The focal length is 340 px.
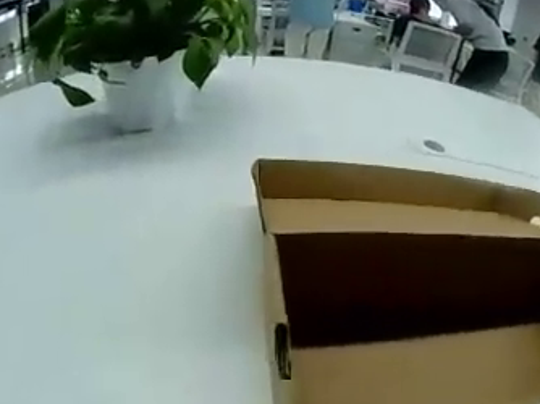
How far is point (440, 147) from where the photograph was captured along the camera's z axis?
0.54 metres

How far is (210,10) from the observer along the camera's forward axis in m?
0.45

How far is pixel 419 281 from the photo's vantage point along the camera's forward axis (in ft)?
0.73

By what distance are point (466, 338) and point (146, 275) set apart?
0.928 ft

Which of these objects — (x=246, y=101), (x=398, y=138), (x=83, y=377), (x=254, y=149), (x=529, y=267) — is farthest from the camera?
(x=246, y=101)

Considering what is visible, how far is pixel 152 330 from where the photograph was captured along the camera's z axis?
0.784 feet

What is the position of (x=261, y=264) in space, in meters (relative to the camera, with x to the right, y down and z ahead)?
(-0.008, 0.055, 0.299)

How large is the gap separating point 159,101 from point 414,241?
1.433 ft

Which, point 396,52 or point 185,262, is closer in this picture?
point 185,262

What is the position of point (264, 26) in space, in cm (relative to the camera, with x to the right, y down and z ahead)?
(-9.8, -163.4, 285.9)

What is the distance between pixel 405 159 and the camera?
48.4cm

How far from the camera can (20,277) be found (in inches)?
10.89

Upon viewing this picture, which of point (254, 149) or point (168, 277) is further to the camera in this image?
point (254, 149)

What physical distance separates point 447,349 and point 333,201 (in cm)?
17.9

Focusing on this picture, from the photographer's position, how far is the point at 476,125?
2.244ft

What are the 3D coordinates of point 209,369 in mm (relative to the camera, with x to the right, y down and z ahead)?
(-45, 114, 215)

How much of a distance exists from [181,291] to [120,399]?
0.10 meters

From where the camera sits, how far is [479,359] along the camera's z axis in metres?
0.21

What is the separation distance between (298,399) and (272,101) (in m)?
0.56

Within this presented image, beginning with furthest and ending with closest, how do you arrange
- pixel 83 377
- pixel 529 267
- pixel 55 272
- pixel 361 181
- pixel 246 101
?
1. pixel 246 101
2. pixel 361 181
3. pixel 55 272
4. pixel 529 267
5. pixel 83 377

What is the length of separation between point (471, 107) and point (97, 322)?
963 millimetres

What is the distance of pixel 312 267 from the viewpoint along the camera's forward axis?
20.8cm

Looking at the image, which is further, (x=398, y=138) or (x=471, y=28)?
(x=471, y=28)
